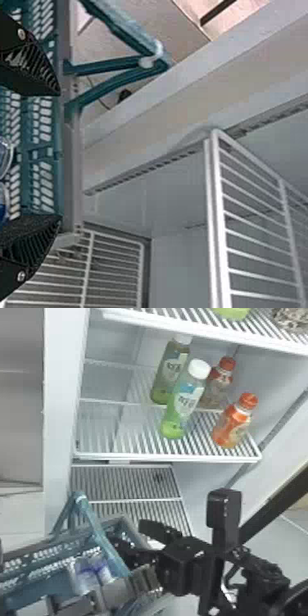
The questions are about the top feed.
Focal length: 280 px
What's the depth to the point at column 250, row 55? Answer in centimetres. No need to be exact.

22 centimetres

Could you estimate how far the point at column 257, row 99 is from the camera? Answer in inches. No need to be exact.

10 inches

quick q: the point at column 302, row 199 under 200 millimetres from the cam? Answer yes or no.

no

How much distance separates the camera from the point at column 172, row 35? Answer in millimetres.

1060 millimetres

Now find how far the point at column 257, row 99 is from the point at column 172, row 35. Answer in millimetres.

896 millimetres

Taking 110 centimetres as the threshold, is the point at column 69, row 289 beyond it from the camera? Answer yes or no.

no

